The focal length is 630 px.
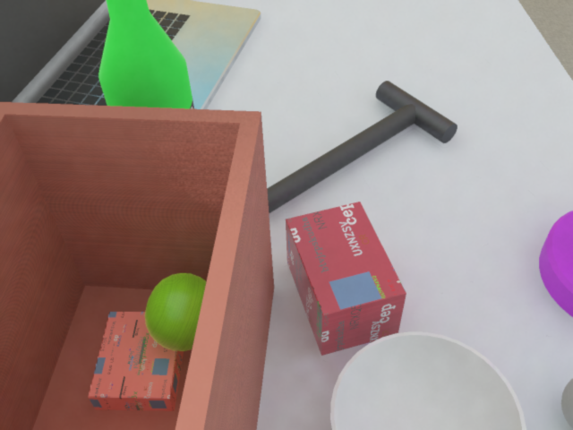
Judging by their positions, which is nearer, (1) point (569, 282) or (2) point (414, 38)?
(1) point (569, 282)

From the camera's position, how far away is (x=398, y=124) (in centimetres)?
73.9

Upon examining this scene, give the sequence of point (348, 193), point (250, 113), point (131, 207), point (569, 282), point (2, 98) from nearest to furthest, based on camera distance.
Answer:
1. point (250, 113)
2. point (131, 207)
3. point (569, 282)
4. point (348, 193)
5. point (2, 98)

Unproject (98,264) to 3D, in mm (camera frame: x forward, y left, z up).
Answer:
(590, 177, -47)

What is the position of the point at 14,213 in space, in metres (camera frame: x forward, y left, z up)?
(0.477, 0.207, 0.001)

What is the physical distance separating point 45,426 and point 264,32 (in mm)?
612

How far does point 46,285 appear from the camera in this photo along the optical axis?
53.5cm

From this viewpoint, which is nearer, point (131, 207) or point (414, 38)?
point (131, 207)

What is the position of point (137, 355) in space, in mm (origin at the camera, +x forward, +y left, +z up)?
(538, 128, -120)

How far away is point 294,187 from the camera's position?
674mm

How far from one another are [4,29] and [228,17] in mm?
306

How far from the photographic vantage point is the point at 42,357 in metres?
0.535

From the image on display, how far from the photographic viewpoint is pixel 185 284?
0.510 metres

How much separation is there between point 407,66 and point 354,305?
1.450 feet

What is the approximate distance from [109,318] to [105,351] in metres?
0.033

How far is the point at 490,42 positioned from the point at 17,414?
2.445 feet

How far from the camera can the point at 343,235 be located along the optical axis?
1.863 ft

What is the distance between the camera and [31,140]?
1.554 ft

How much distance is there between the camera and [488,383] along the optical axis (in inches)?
19.79

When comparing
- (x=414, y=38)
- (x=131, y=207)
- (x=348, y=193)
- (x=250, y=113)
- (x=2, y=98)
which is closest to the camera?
(x=250, y=113)

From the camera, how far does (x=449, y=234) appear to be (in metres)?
0.653

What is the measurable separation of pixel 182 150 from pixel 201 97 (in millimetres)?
346

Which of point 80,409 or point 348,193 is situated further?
point 348,193
